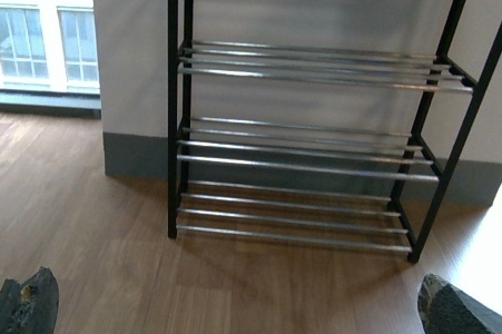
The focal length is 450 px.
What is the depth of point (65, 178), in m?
1.13
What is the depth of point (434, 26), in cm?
83.5
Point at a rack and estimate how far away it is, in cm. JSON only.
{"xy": [230, 204], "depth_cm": 102.2}
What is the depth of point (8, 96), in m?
1.54
